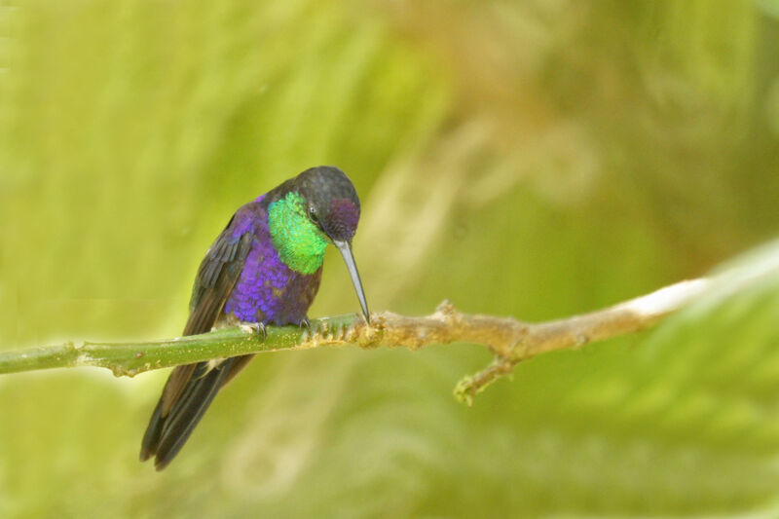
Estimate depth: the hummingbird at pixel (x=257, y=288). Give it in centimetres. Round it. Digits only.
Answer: 31
